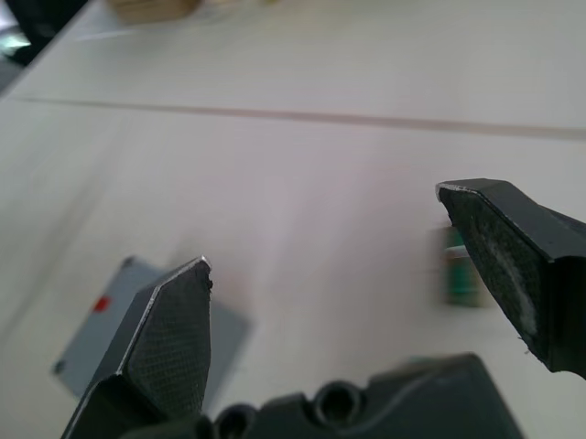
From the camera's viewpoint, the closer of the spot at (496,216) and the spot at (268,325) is the spot at (496,216).
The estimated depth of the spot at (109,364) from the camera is 6.3 cm.
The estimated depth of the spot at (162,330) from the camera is 7.3 cm.
